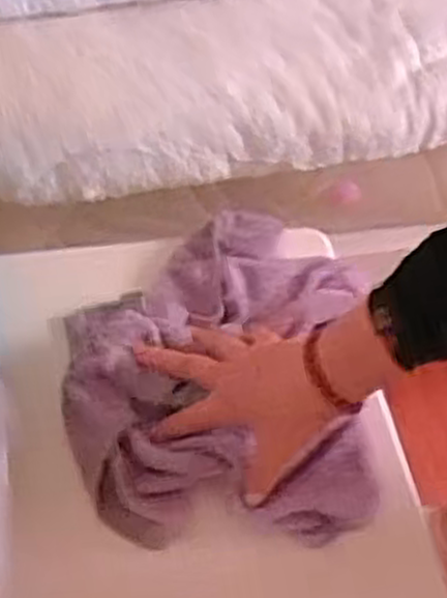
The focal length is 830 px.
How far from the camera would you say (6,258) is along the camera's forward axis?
2.146 feet

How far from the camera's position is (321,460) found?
1.873 ft

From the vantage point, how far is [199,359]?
57.6 centimetres

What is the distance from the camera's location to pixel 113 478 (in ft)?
1.79

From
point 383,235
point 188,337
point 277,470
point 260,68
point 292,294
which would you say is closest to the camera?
point 277,470

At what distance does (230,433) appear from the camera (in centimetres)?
56.0

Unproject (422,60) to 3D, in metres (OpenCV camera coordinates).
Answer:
(0.189, -0.227, 0.841)

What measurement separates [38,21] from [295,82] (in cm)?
23.6

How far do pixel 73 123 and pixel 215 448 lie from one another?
302 mm

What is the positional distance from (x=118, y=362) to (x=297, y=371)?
5.03 inches

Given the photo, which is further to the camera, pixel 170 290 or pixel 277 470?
pixel 170 290

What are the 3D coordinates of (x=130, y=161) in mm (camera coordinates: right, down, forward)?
(-80, -116, 711)

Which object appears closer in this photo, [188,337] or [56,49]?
[188,337]

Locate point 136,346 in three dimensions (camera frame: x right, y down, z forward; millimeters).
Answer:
(-64, 35, 592)

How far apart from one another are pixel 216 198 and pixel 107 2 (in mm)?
207

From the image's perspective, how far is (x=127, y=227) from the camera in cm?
83.7

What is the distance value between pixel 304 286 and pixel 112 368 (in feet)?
0.61

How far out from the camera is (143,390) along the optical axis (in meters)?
0.59

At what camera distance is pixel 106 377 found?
1.921ft

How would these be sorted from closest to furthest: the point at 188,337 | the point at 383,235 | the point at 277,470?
the point at 277,470 → the point at 188,337 → the point at 383,235

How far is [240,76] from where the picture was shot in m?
0.76

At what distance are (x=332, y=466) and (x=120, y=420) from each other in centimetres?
15.2
